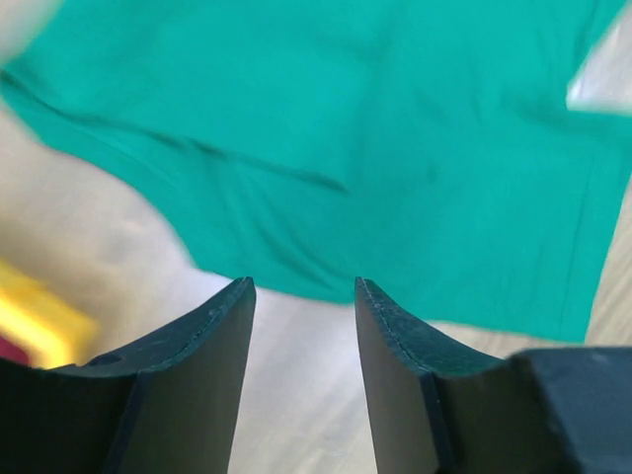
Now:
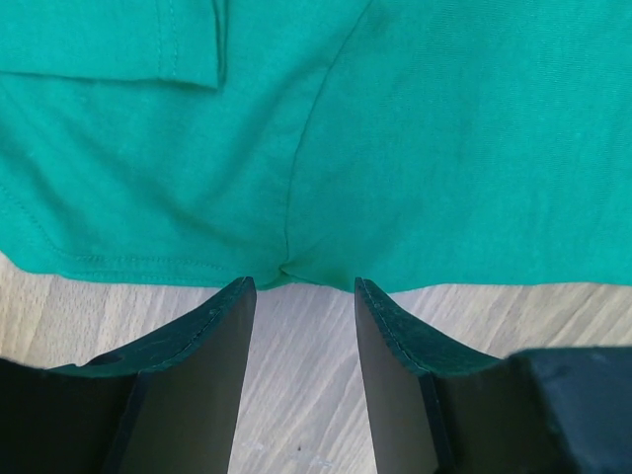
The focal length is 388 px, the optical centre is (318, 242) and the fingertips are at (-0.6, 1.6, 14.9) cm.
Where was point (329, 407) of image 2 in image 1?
[358, 405]
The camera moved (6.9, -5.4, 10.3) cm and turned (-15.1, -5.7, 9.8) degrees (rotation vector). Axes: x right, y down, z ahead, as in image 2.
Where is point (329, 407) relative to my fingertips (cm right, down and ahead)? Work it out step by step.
In image 1: (358, 405)
Lens distortion: small
Without the rotation = (358, 405) rotated by (15.1, 5.7, -9.8) degrees = (411, 285)
Shift in y = 285 - 407 = -122 px
Pixels from centre = 285 - 242 = 43 px
Depth = (focal length · move down - pixels from centre · move ahead) / shift = (388 · (-5.4) - 43 · 10.3) / (-122) = (-2095.2 - 442.9) / (-122) = -2538.1 / (-122) = 20.8 cm
Right of the camera = (x - centre x) · depth / focal length = (329 - 318) · 20.8 / 388 = 0.6 cm
Down from the camera = (y - centre y) · depth / focal length = (407 - 242) · 20.8 / 388 = 8.8 cm
From the fingertips = (right, down, depth) - fingertips = (0.6, 8.8, 20.8) - (-0.6, 1.6, 14.9) = (1.2, 7.2, 5.9) cm
Between the fingers? no
